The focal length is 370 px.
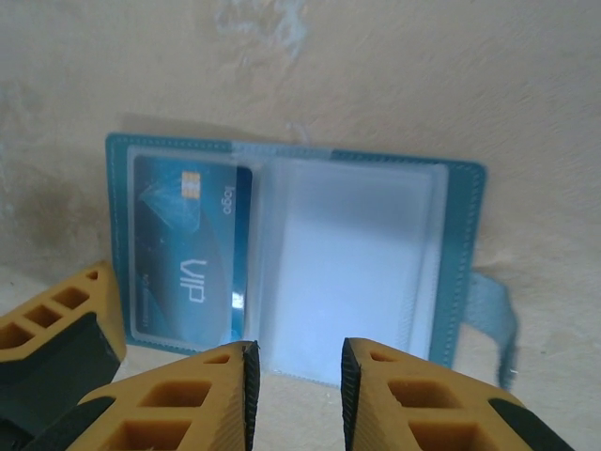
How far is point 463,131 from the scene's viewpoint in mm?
139

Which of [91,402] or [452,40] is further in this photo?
[452,40]

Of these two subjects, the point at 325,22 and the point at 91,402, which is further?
the point at 325,22

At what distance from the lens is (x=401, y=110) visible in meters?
0.143

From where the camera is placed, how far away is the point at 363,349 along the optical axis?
8.3 cm

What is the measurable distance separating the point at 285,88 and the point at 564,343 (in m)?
0.149

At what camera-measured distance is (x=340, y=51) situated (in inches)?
5.74

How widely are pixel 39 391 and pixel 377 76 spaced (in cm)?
15.8

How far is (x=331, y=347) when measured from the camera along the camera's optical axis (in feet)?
0.516

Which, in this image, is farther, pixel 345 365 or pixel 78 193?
pixel 78 193

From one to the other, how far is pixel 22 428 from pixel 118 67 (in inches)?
5.86

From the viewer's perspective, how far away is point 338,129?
0.151 meters

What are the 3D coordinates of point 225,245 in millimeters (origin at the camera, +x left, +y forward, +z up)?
(32, 162, -10)

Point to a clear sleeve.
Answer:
[357,264]

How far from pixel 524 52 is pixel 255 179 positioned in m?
0.110

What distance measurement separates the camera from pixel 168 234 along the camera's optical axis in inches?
6.58

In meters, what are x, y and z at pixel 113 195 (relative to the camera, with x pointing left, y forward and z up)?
(0.090, 0.178, 0.013)

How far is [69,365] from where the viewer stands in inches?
4.81
